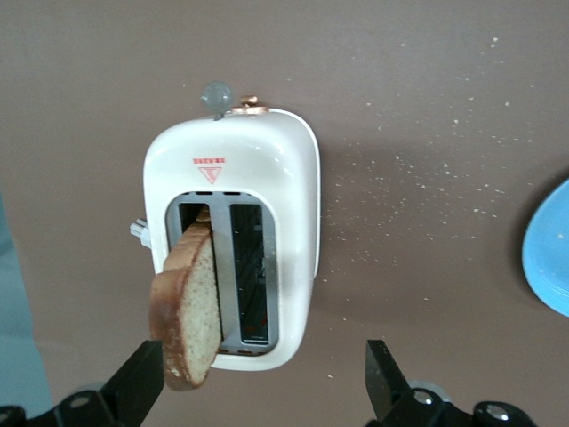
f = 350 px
Relative to the camera, the spot at (146, 65) sits at a depth of 391 mm.
Between the spot at (252, 286) and the spot at (539, 257), the nearer to the camera turns out to be the spot at (252, 286).
The vector from the spot at (68, 110) to the spot at (252, 286) has a length of 327 mm.
distance from the spot at (501, 203) to the spot at (146, 65) is roughly 435 mm
The spot at (501, 203) is at a depth of 388 mm.
